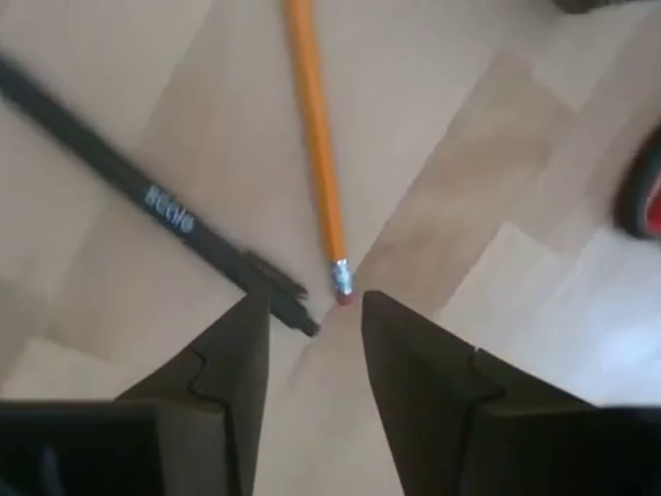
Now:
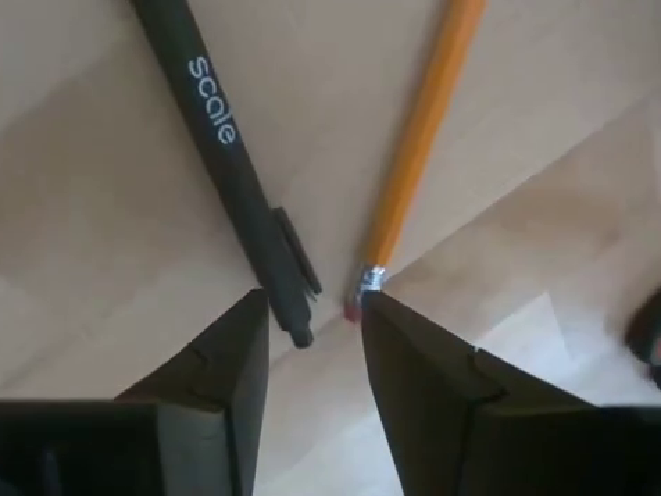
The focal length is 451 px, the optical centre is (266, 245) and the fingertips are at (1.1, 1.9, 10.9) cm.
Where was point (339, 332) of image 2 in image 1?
[340, 314]
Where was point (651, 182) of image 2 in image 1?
[555, 100]
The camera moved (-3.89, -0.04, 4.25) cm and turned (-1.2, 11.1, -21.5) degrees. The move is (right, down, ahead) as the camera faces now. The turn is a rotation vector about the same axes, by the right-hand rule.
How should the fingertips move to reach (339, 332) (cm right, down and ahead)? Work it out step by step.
Same point in image 1: (340, 314)
Lens distortion: small
With the camera's turn undone = (340, 314) rotated by (1.2, -11.1, 21.5) degrees = (226, 310)
Parallax in x = 226 − 339 = -113 px
Pixels from centre = 226 − 266 = -40 px
Depth = (focal length × move right − pixels from centre × move ahead) / parallax = (451 × (-3.89) − (-40) × 4.25) / (-113) = (-1754.39 − (-170)) / (-113) = -1584.39 / (-113) = 14.0 cm
Right of the camera = (x − centre x) × depth / focal length = (339 − 266) × 14.0 / 451 = 2.3 cm
Down from the camera = (y − centre y) × depth / focal length = (332 − 245) × 14.0 / 451 = 2.7 cm
Offset = (right, down, depth) − fingertips = (2.3, 2.7, 14.0) − (1.1, 1.9, 10.9) = (1.2, 0.8, 3.1) cm
Between the fingers? no
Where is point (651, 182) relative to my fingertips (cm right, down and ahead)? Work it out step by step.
Same point in image 1: (555, 100)
Lens distortion: small
With the camera's turn undone = (555, 100) rotated by (1.2, -11.1, 21.5) degrees = (477, 195)
Parallax in x = 477 − 651 = -174 px
Pixels from centre = 477 − 266 = 211 px
Depth = (focal length × move right − pixels from centre × move ahead) / parallax = (451 × (-3.89) − 211 × 4.25) / (-174) = (-1754.39 − 896.75) / (-174) = -2651.14 / (-174) = 15.2 cm
Right of the camera ≈ 13.2 cm
Down from the camera ≈ -2.1 cm
Offset = (right, down, depth) − fingertips = (13.2, -2.1, 15.2) − (1.1, 1.9, 10.9) = (12.1, -4.0, 4.3) cm
Between the fingers? no
